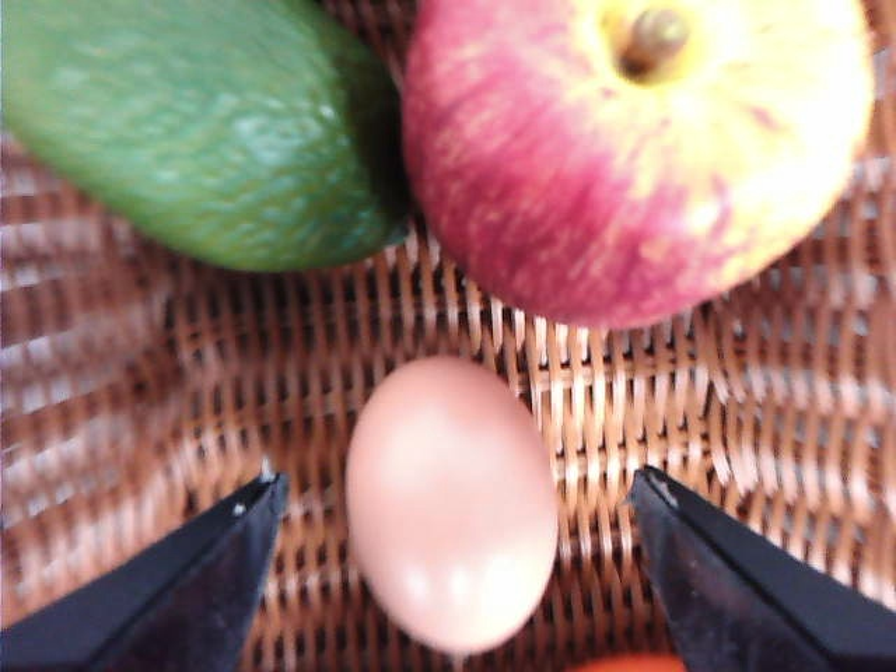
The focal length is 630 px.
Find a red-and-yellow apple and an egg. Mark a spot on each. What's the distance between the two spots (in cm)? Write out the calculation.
Red-and-yellow apple: at (637, 147), depth ~ 7.9 cm
Egg: at (451, 501), depth ~ 11.7 cm
Offset in the image plane ~ 5.9 cm
Depth offset = 11.7 - 7.9 = 3.8 cm
Distance = sqrt(offset in the image plane**2 + depth offset**2) = sqrt(5.9**2 + 3.8**2) = 7.0 cm
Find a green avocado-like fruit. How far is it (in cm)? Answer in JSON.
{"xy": [198, 133], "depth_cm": 9.5}
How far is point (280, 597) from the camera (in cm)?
16.0
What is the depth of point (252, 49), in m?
0.09
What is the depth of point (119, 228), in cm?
14.0
